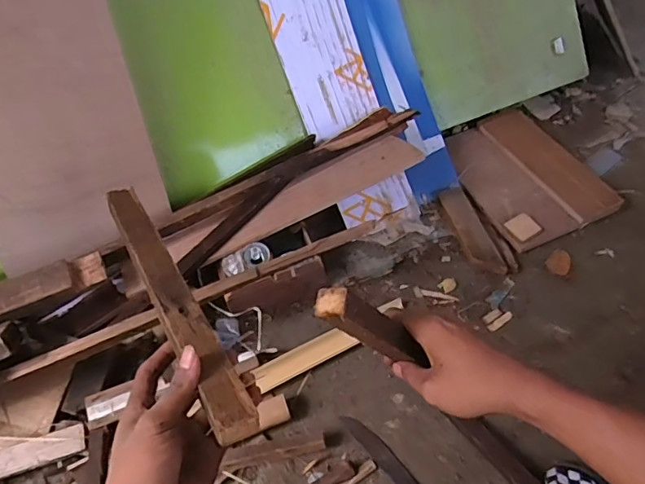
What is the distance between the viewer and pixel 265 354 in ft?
3.135

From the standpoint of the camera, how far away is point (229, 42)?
1040 mm

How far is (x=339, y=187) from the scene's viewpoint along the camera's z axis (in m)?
0.999

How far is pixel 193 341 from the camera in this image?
406mm

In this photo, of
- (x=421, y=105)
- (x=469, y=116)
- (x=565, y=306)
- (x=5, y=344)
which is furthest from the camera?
(x=469, y=116)

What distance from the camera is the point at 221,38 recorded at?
3.395 feet

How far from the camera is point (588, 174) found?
115.0cm

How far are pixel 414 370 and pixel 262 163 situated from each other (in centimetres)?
69.4

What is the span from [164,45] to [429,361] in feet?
2.824

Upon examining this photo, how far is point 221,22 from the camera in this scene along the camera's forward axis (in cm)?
102.7

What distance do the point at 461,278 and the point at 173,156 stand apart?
656 millimetres

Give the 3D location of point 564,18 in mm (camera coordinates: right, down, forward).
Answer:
(574, -529, 1177)

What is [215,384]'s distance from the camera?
37.2 centimetres

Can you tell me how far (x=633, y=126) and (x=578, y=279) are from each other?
0.479m

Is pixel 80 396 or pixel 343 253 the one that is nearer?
pixel 80 396

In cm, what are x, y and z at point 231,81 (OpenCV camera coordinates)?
(-19.4, -34.1, 106.0)

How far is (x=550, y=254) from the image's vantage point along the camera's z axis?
40.96 inches

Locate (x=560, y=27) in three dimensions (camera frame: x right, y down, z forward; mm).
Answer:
(567, -511, 1183)

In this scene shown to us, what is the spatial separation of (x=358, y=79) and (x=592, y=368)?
74.8 cm

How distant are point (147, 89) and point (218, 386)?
80.7 cm

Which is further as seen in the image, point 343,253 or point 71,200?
point 343,253

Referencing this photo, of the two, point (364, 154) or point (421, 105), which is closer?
point (364, 154)

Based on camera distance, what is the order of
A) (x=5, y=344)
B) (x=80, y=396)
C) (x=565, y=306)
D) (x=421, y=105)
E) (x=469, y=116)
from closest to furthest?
1. (x=5, y=344)
2. (x=80, y=396)
3. (x=565, y=306)
4. (x=421, y=105)
5. (x=469, y=116)
